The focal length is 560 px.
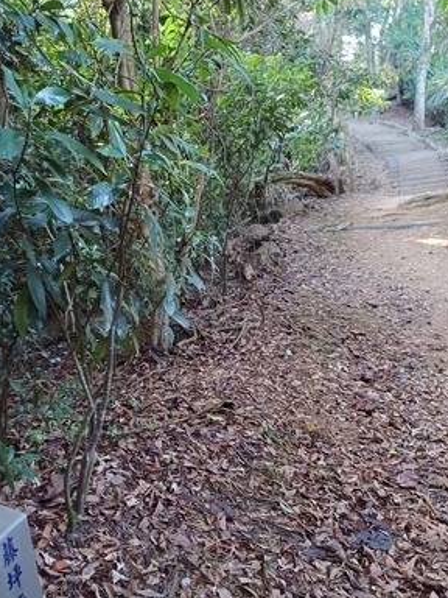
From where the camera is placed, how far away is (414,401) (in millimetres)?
3472

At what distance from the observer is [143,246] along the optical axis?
1.80 m

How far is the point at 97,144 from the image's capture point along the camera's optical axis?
6.19 feet

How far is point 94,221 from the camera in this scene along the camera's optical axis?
1.36m

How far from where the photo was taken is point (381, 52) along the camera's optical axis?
2387 cm

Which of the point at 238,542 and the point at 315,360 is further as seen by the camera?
the point at 315,360

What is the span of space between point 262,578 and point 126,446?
827 millimetres

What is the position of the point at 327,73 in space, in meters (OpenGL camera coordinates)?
(1.72, 3.75, -9.32)

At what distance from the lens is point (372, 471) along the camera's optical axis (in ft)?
8.93

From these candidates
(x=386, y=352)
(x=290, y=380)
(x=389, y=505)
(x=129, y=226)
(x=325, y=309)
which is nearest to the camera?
(x=129, y=226)

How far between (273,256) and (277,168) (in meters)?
2.67

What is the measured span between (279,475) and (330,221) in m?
7.10

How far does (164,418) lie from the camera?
2799 millimetres

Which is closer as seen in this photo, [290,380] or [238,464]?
[238,464]

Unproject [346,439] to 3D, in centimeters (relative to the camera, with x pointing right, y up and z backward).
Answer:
(64, -73, -294)

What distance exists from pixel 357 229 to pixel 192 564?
718 cm

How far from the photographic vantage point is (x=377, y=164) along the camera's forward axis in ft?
51.0

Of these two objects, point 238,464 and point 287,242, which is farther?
point 287,242

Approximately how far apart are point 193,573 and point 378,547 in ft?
2.60

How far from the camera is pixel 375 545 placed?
225 centimetres

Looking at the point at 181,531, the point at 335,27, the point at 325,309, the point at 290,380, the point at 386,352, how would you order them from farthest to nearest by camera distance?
the point at 335,27
the point at 325,309
the point at 386,352
the point at 290,380
the point at 181,531

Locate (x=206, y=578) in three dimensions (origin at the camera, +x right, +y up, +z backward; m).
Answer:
(-0.06, -0.95, -1.91)

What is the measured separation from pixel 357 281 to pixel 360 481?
3.59m
